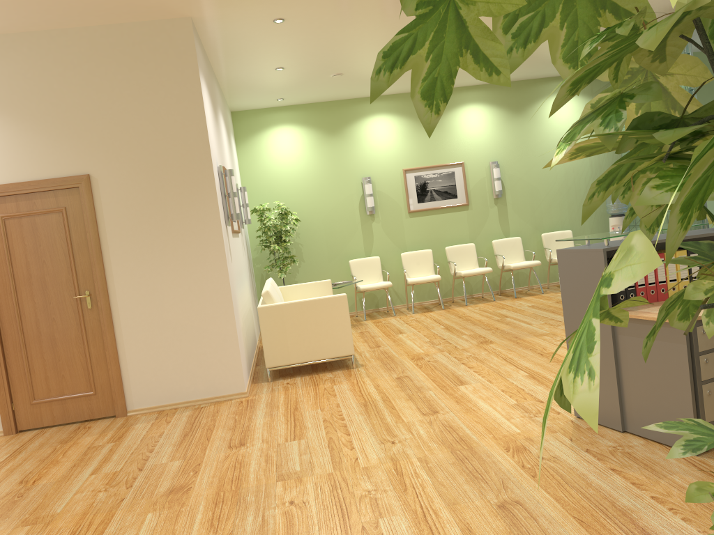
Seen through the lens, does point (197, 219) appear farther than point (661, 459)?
Yes

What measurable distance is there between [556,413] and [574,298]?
32.1 inches

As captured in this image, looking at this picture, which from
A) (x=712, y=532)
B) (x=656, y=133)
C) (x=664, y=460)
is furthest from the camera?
(x=664, y=460)

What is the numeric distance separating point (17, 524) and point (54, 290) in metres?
2.36

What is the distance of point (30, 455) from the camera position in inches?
183

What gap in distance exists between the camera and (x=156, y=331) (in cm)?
541

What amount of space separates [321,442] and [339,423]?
35 cm

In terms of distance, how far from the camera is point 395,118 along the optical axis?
9674mm

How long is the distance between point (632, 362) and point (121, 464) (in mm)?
3298

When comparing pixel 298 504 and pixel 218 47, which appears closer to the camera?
pixel 298 504

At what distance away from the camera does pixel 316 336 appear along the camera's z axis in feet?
19.7

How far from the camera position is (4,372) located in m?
5.26

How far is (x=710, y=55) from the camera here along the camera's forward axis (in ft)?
1.23

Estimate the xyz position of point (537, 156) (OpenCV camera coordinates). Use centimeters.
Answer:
(292, -180, 998)

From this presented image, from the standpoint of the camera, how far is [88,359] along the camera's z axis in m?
5.35

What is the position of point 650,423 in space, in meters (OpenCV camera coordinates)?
(1.61, 0.85, 3.39)

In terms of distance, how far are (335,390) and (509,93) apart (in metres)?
6.49

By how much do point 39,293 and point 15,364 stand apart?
643 millimetres

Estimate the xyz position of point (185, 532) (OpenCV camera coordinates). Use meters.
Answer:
(-0.84, 1.31, 3.05)

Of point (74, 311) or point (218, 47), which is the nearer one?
point (74, 311)

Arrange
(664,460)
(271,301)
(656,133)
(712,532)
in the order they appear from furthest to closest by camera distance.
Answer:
(271,301)
(664,460)
(712,532)
(656,133)

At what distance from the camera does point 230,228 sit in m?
6.33

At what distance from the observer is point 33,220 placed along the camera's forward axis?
525 centimetres
